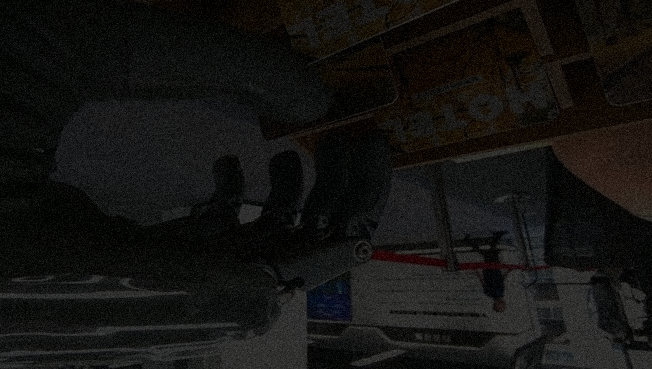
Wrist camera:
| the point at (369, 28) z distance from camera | 107 mm |
